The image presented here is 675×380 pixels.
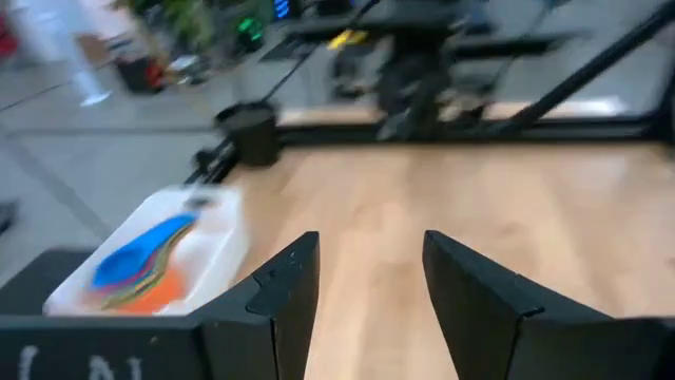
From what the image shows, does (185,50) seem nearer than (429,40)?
No

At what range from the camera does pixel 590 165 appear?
1.748 ft

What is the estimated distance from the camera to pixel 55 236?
209.2 centimetres

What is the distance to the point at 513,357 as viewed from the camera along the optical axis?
0.060 meters

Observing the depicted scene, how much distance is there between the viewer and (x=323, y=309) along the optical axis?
386 mm

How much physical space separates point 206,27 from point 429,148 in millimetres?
5033

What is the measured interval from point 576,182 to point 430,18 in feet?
1.155

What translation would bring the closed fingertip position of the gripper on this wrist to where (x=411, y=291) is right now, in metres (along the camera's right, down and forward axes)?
(0.072, 0.093, 0.280)

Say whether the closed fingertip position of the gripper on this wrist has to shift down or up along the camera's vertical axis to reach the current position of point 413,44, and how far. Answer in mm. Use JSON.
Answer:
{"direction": "up", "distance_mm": 174}

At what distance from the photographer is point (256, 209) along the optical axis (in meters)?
0.550

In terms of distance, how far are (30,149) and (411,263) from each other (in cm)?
422.7

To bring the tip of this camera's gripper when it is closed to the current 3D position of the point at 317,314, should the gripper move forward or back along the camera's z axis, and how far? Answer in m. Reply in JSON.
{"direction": "forward", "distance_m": 0.273}

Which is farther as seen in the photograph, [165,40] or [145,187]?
[165,40]

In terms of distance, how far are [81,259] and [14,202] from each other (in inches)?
47.14

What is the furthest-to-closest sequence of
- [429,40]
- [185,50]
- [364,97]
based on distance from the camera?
[185,50]
[364,97]
[429,40]

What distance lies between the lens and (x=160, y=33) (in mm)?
4408

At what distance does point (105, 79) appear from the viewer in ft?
15.279

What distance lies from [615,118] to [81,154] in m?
3.693

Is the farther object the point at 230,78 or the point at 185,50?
the point at 185,50

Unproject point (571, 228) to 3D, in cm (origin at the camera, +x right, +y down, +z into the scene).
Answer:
(29.6, 4.5, 43.4)

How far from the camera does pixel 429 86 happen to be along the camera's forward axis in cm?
35.4

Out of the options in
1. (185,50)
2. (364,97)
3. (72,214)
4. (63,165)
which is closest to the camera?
(364,97)

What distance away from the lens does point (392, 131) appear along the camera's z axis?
0.356 meters

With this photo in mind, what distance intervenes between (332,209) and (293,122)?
308 mm

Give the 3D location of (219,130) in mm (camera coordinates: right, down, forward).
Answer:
(-213, -112, 603)

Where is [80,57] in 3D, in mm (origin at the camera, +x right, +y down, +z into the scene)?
(-3193, -1670, 4151)

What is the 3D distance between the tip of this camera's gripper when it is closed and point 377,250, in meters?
0.345
